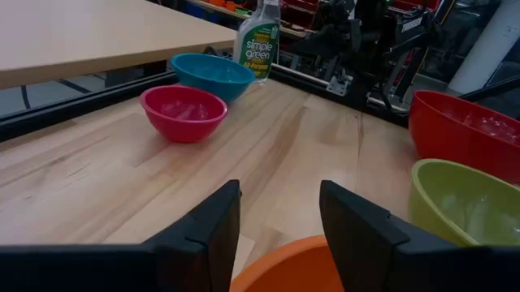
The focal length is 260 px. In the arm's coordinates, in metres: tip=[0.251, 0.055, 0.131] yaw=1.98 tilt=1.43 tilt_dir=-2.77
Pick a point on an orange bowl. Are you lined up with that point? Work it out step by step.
Orange bowl: at (295, 268)
Spot straight below the gripper: (256, 272)
Gap right in the image ≈ 0.024 m
Gap up in the image ≈ 0.013 m
Image right, in the arm's axes = (cos(yaw), sin(yaw)) = (cos(1.98), sin(1.98)) = (-0.398, 0.917)
Image up, in the arm's axes = (-sin(yaw), cos(yaw)) = (-0.917, -0.398)
Move = gap right × image right + gap up × image up = 0.024 × (-0.398, 0.917) + 0.013 × (-0.917, -0.398) = (-0.021, 0.017) m
New position = tip + move = (0.251, 0.055) + (-0.021, 0.017) = (0.230, 0.072) m
Distance to move = √((-0.021)² + 0.017²) = 0.027 m
Lined up (within 0.02 m)? 0.027 ≥ 0.02, so no
